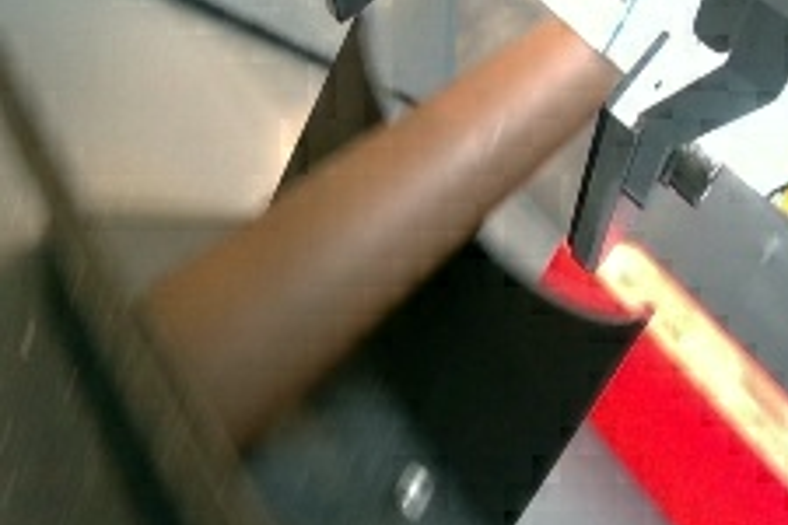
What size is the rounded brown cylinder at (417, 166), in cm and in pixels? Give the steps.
Actual span ≈ 14.1 cm
Edges: (189, 376), (569, 28)
Apparent span = √((569 − 189)² + (376 − 28)²) = 515 px
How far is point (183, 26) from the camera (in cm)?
30.0
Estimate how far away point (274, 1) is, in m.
0.386
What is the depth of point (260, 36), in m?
0.381
